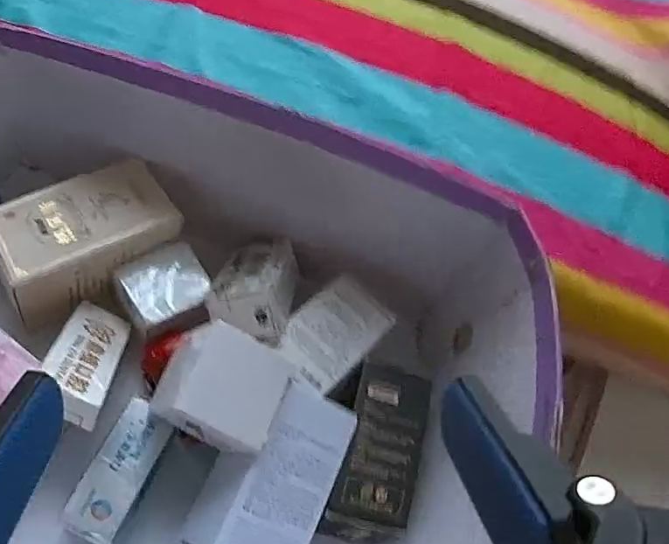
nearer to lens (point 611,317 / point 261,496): point 261,496
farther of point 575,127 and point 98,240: point 575,127
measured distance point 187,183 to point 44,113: 9.5 cm
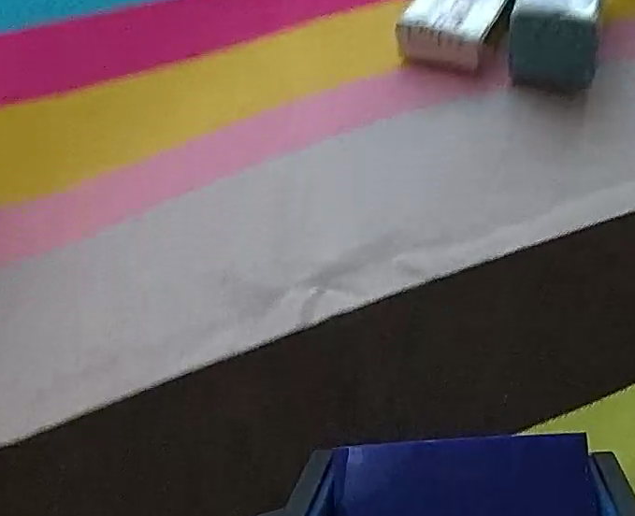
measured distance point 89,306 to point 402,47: 11.1 cm
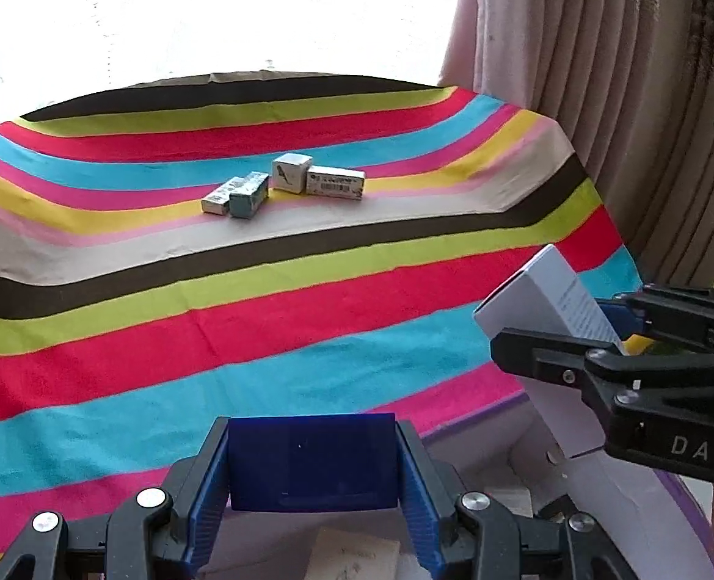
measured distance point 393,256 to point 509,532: 31.3 cm
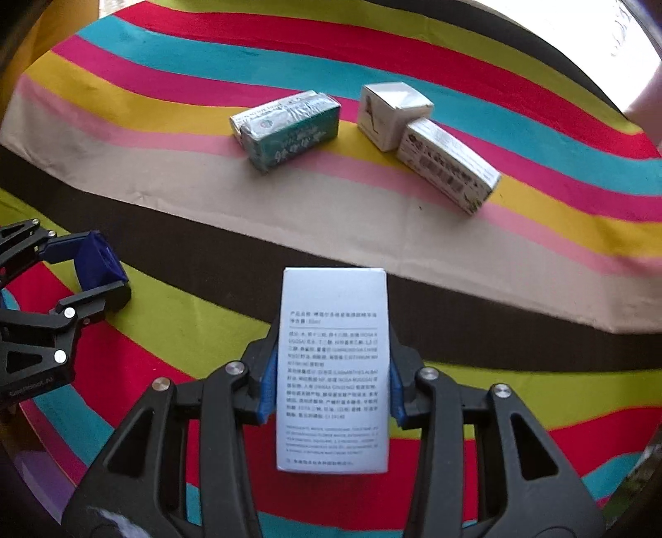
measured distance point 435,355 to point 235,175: 14.4 cm
